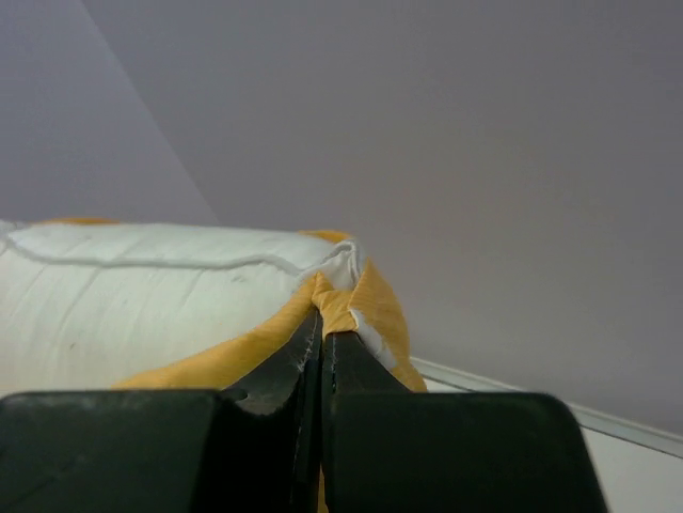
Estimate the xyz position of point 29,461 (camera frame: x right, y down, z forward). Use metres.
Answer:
(-0.023, 0.015, 0.031)

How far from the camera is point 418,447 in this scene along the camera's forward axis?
3.1 cm

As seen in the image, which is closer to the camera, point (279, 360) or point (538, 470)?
point (538, 470)

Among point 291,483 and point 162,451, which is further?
point 291,483

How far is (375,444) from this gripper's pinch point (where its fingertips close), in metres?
0.118

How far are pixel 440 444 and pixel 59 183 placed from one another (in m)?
0.809

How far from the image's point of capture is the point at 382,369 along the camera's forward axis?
8.9cm

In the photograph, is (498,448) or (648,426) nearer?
(498,448)

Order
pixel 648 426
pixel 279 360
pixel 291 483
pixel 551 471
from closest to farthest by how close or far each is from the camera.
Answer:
pixel 551 471 → pixel 291 483 → pixel 279 360 → pixel 648 426

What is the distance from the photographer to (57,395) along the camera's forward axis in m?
0.034

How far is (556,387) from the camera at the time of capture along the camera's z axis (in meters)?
0.680

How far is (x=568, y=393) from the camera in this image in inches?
26.55

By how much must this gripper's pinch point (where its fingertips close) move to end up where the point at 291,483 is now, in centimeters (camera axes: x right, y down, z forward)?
(-0.2, 1.6, -8.5)

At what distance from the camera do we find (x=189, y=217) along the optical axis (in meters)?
0.850

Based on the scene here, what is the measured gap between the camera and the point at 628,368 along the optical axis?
22.71 inches

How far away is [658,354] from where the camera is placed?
0.536m

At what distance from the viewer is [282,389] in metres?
0.077

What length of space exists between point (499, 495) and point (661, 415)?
0.750 metres

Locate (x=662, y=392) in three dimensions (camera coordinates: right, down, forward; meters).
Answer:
(0.440, 0.185, 0.571)

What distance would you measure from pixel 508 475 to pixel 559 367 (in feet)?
2.357

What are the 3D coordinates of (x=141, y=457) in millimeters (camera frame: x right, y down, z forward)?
(-15, 15, 31)

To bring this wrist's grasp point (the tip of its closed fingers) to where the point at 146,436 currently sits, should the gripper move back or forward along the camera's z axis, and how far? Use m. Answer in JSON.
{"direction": "back", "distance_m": 0.117}

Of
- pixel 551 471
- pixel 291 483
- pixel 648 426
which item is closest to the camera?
pixel 551 471

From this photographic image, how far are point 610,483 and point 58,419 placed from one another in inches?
29.77

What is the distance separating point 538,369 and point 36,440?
0.750 meters

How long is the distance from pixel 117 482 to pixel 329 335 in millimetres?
83
